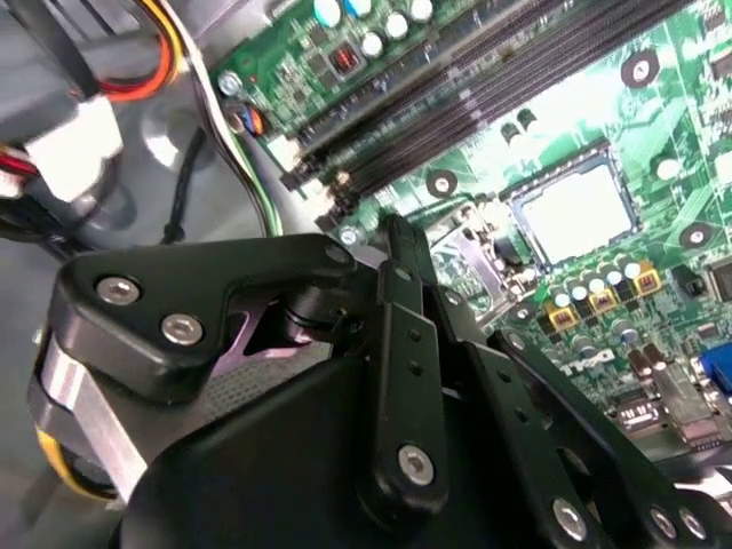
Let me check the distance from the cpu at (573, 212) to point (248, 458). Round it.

16cm

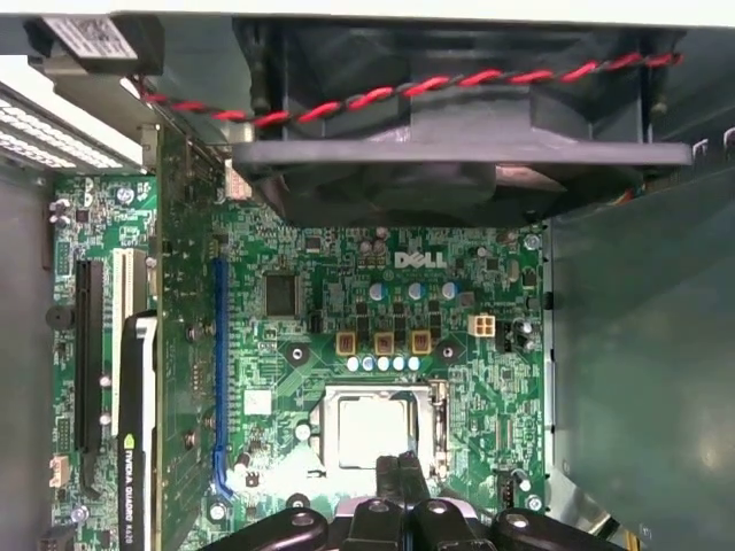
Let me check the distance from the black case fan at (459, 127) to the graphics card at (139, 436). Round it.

14cm

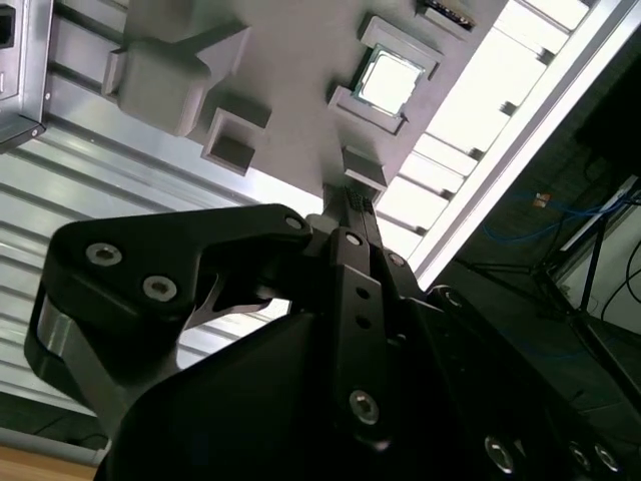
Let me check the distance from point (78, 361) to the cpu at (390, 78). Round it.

25cm

